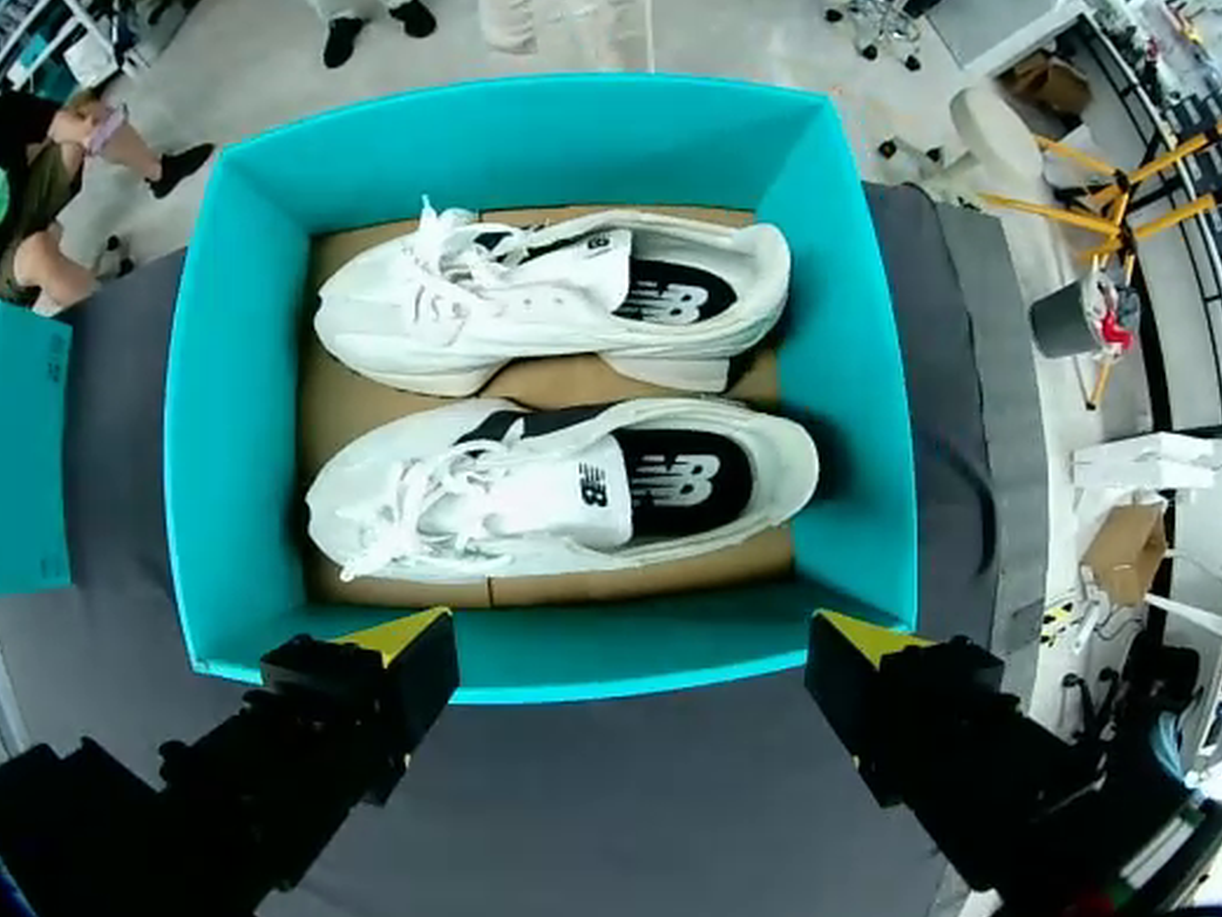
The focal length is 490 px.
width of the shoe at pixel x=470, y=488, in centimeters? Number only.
7.8
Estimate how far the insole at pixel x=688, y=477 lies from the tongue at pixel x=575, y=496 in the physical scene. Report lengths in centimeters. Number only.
7.8
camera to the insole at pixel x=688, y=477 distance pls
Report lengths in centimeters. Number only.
28.0
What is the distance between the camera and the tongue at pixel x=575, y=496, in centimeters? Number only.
22.8
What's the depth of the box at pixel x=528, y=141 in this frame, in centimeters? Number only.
25.1
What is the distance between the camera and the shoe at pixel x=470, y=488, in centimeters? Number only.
22.6
